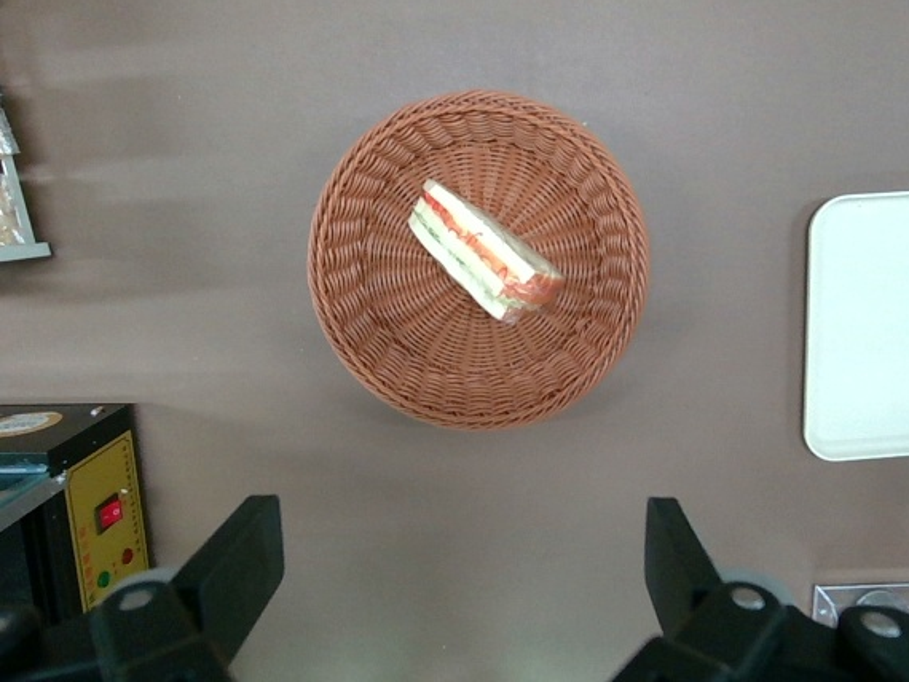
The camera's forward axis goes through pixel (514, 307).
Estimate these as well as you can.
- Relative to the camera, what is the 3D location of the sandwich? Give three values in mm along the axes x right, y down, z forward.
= -26, -43, 483
